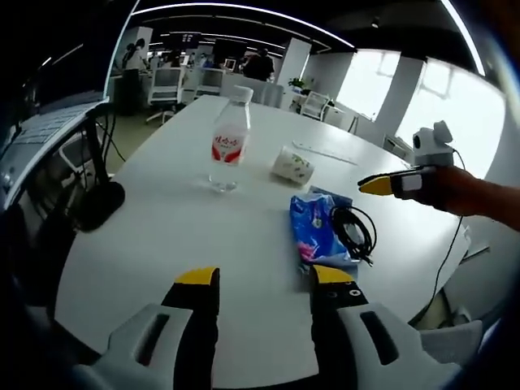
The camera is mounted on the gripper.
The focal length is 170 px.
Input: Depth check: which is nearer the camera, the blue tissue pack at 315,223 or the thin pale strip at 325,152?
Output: The blue tissue pack
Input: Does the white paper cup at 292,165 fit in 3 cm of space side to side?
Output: No
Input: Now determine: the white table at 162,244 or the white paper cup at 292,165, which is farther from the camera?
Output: The white paper cup
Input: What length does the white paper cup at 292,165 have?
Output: 8.0 cm
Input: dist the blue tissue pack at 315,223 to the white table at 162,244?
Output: 23.0 cm
